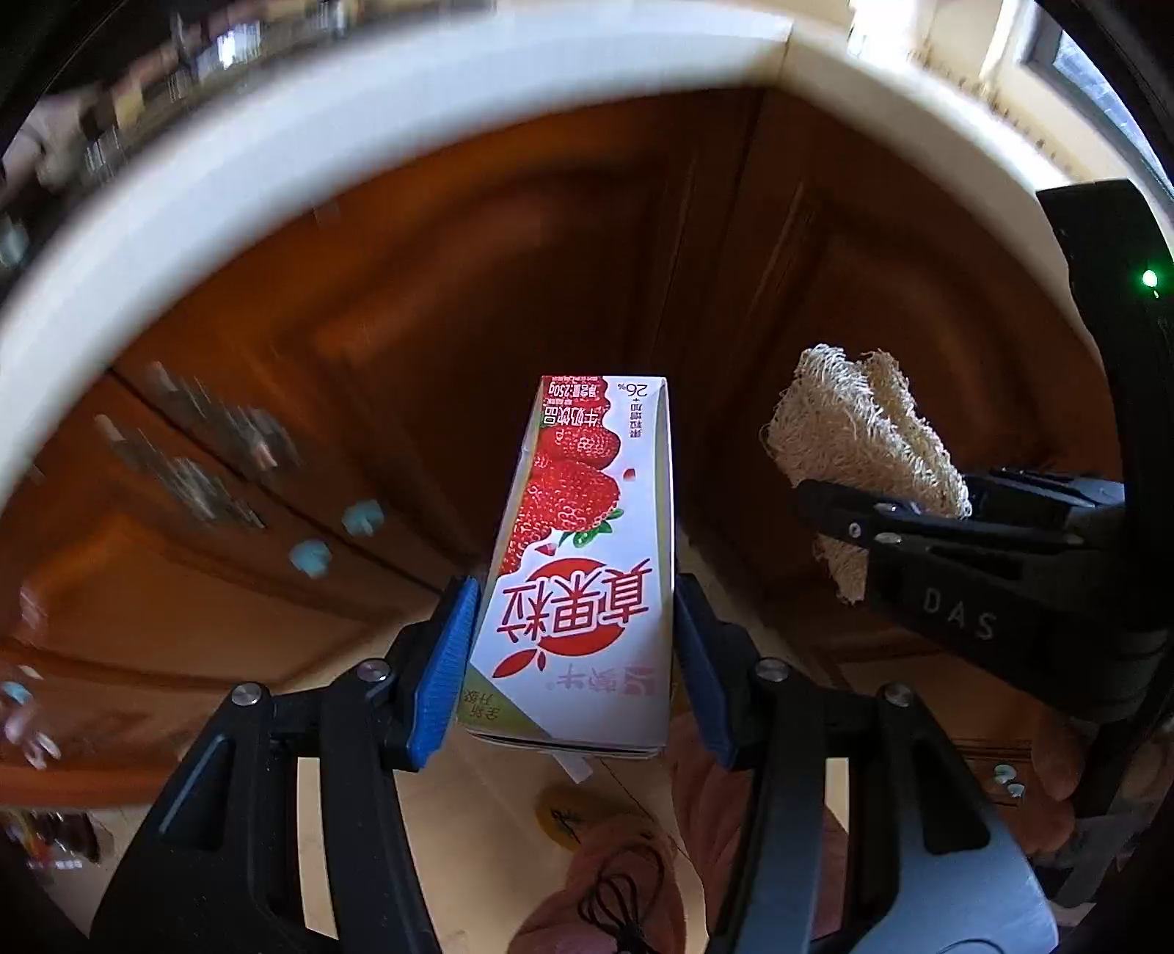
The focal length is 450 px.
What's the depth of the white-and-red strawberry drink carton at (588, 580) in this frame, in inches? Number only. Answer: 4.5
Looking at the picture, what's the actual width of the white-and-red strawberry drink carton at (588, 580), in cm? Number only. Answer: 4.8
